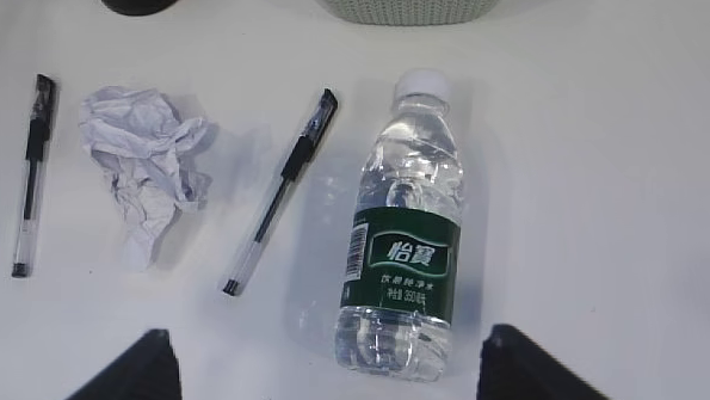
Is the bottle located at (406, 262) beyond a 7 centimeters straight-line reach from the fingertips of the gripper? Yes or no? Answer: Yes
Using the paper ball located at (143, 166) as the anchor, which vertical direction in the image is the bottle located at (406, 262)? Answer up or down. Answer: Down
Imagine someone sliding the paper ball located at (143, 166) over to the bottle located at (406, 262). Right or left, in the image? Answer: Right
